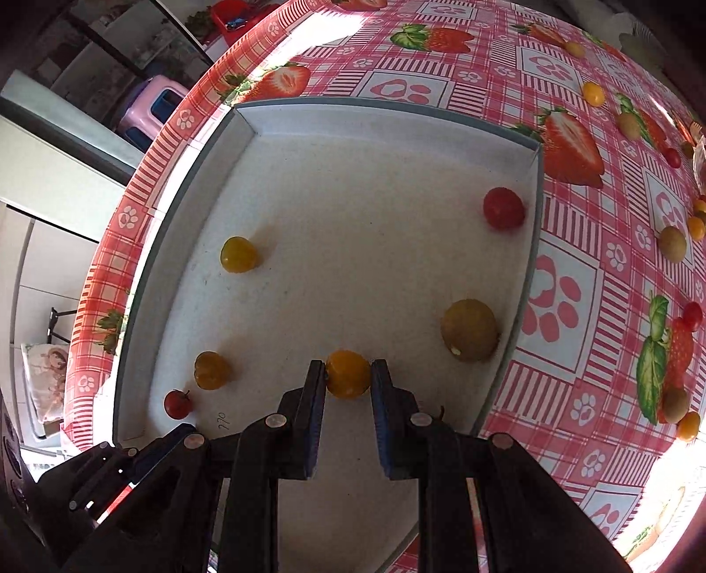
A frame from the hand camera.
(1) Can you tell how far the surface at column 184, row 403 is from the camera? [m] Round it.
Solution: From the lens, the surface at column 184, row 403 is about 0.15 m away.
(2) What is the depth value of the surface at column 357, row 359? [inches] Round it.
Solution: The surface at column 357, row 359 has a depth from the camera of 5 in.
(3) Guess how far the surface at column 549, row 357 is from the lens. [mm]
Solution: The z-distance from the camera to the surface at column 549, row 357 is 109 mm.
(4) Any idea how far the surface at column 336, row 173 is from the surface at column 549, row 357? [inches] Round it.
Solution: Between the surface at column 336, row 173 and the surface at column 549, row 357, the distance is 6 in.
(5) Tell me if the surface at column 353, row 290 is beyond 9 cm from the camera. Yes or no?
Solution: yes
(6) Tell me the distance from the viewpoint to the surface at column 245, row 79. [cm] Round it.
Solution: The estimated depth of the surface at column 245, row 79 from the camera is 18 cm.
